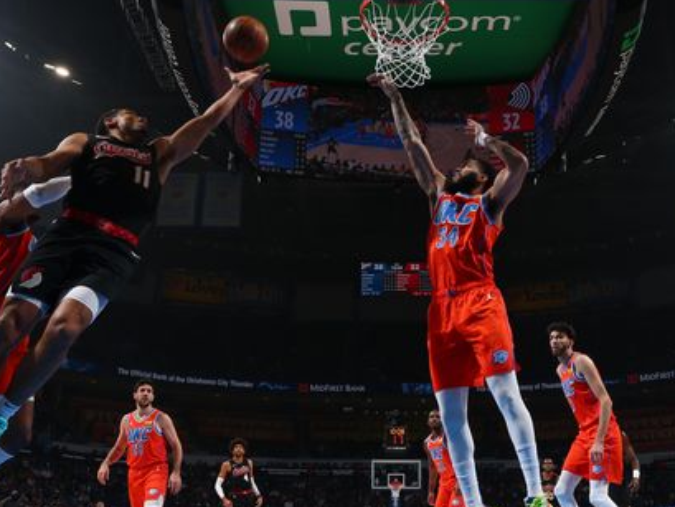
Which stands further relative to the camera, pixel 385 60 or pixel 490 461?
pixel 490 461

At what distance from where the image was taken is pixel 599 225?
31.3 metres

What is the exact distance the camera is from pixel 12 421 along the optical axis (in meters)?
4.83

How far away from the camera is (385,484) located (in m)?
22.8

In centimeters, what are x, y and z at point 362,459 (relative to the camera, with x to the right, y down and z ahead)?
(114, 936, 3392)

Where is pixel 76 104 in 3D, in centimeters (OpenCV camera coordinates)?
(-715, -404, 2233)

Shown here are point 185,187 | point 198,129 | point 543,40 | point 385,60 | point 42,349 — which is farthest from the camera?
point 185,187

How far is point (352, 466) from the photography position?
3375cm

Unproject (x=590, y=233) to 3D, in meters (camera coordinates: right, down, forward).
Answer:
(10.78, -0.83, 31.92)

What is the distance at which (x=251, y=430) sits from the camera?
116 ft

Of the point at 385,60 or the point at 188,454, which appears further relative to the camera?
the point at 188,454

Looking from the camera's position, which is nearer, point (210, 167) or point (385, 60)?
point (385, 60)

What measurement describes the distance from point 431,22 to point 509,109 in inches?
97.8

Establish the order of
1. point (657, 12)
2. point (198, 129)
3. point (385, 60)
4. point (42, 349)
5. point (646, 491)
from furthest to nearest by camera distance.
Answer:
point (646, 491), point (657, 12), point (385, 60), point (198, 129), point (42, 349)

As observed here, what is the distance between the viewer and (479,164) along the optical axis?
5350 millimetres

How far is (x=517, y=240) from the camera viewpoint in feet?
108

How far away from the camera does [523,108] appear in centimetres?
1194

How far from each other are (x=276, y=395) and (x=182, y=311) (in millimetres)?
5609

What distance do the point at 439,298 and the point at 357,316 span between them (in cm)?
3006

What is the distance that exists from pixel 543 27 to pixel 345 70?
2.92 m

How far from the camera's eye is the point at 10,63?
775 inches

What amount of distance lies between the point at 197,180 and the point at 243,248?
35.9 ft

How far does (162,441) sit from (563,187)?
22.5 meters
